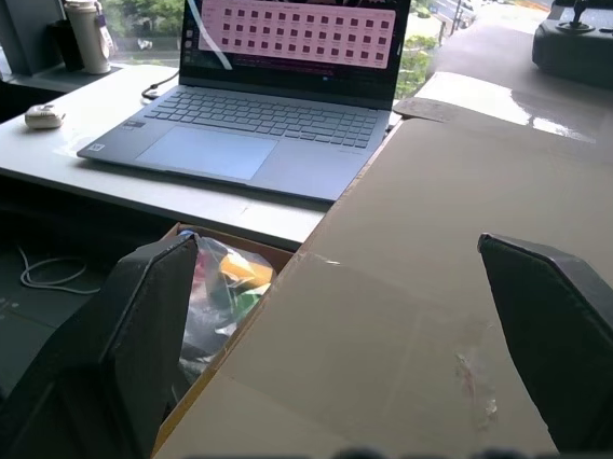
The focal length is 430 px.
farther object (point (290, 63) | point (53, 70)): Point (53, 70).
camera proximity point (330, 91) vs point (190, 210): Point (190, 210).
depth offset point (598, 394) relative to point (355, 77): -43.1cm.
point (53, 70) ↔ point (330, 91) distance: 59.8cm.
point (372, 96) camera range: 49.5cm.
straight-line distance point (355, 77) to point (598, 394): 47.6cm.
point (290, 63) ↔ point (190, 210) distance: 25.3cm.
